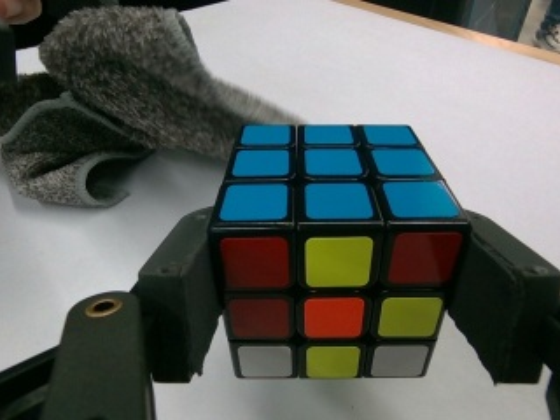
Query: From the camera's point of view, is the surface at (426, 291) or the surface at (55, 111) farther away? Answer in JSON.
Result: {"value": "surface at (55, 111)"}
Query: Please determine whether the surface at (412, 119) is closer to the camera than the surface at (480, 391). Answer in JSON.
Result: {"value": false}
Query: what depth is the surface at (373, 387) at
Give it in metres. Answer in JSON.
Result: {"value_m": 0.146}
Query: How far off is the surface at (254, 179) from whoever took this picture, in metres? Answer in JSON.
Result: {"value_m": 0.086}
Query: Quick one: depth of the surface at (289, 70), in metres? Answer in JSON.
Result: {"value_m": 0.370}
